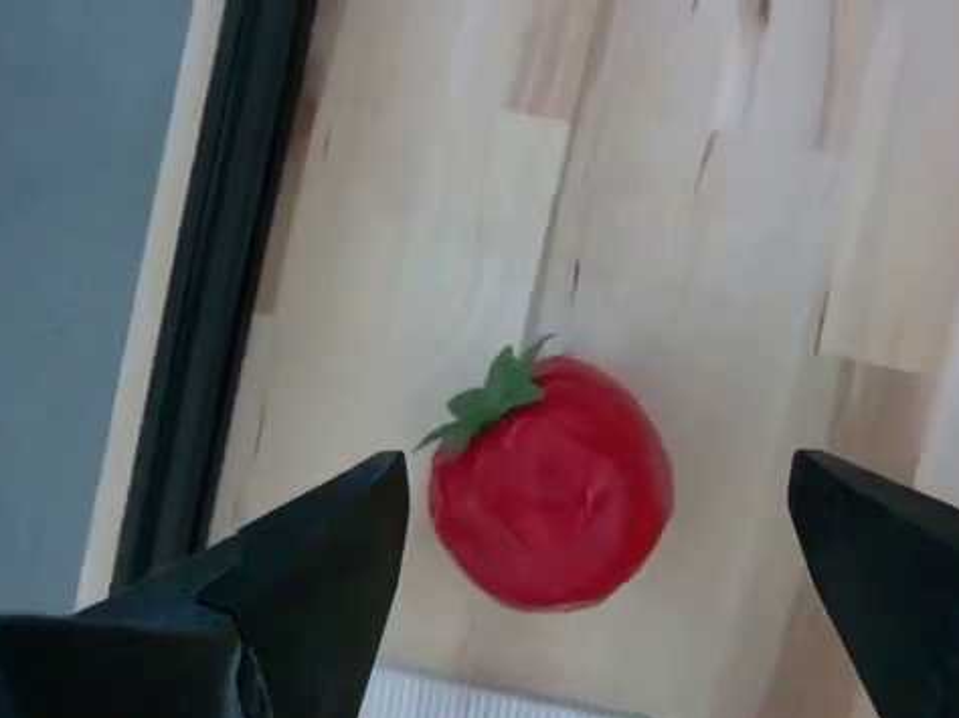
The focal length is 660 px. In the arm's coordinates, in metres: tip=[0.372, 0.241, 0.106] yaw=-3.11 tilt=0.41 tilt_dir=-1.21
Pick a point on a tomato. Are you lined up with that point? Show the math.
Tomato: at (553, 466)
Going straight down, the gripper lands at: (611, 457)
Error right in the picture ~ -0.013 m
Error up in the picture ~ -0.002 m
Picture right, in the arm's axes = (cos(yaw), sin(yaw)) = (cos(-3.11), sin(-3.11)) = (-1.000, -0.032)
Picture up, in the arm's axes = (-sin(yaw), cos(yaw)) = (0.032, -1.000)
Move = error right * picture right + error up * picture up = -0.013 * (-1.000, -0.032) + (-0.002) * (0.032, -1.000) = (0.013, 0.002) m
Goal = tip + move = (0.372, 0.241) + (0.013, 0.002) = (0.385, 0.243) m
Distance to move = sqrt(0.013**2 + 0.002**2) = 0.013 m
Lined up (within 0.02 m)? 0.013 < 0.02, so yes
